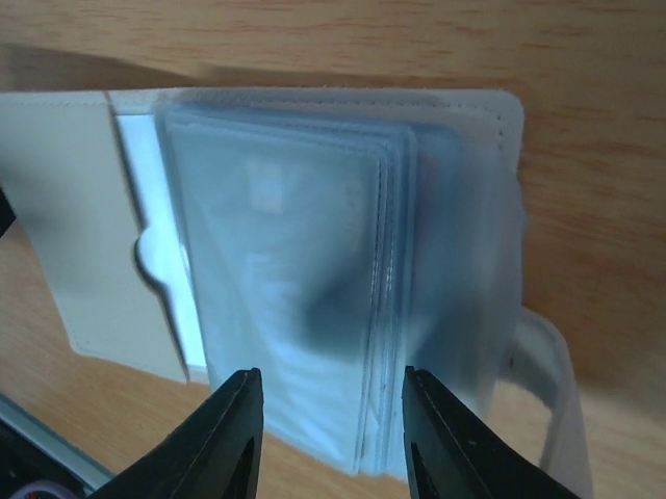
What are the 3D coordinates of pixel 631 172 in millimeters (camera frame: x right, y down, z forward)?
(49, -12, 66)

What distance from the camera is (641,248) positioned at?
7.0 cm

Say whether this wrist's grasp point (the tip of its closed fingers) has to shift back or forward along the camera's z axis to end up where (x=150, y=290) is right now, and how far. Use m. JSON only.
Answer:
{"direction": "forward", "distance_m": 0.037}

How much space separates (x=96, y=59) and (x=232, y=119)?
60mm

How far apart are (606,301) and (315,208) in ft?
0.19

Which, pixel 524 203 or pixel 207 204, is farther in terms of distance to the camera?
pixel 207 204

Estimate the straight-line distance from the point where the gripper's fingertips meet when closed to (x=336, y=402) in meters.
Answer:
0.01

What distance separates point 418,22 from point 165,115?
0.06 m

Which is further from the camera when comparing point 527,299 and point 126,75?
point 126,75

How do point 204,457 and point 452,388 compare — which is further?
point 452,388

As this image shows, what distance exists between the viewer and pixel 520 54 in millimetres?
66

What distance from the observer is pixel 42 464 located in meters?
0.34

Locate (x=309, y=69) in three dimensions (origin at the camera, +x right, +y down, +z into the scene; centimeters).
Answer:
(-0.4, -3.7, 8.5)

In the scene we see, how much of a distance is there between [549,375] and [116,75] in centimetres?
13.4

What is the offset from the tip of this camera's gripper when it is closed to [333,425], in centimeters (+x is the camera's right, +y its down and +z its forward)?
(0.0, 1.5, 1.5)

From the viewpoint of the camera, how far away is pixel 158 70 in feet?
0.34

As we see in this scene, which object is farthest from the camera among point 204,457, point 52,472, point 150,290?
point 52,472

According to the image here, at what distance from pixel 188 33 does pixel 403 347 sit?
88 mm

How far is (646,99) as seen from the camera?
61mm

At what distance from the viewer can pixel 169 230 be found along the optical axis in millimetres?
119

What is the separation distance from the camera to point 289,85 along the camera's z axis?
89mm

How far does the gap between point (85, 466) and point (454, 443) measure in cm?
34.7

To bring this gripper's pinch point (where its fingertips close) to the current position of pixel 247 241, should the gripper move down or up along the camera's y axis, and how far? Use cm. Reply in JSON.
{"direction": "up", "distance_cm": 3.5}

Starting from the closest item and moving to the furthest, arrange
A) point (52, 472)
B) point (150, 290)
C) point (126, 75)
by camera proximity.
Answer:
point (126, 75) → point (150, 290) → point (52, 472)

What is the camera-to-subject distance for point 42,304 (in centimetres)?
21.3

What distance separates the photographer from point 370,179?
7.6 cm

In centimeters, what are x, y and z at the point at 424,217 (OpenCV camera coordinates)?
(1.8, -0.5, 7.8)
